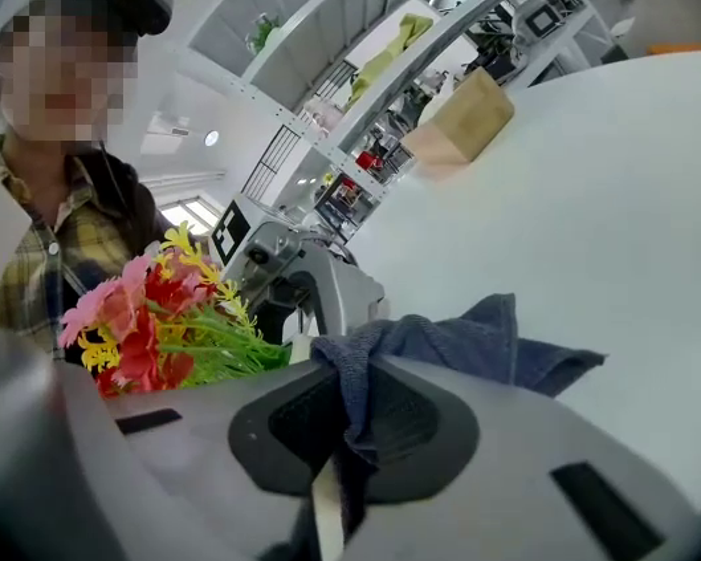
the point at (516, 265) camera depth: 11.0 cm
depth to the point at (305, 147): 569.6 cm
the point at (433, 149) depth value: 26.8 cm
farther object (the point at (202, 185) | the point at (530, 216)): The point at (202, 185)
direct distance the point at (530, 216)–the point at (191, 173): 756.7 cm
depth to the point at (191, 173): 472.9 cm
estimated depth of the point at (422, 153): 33.9 cm
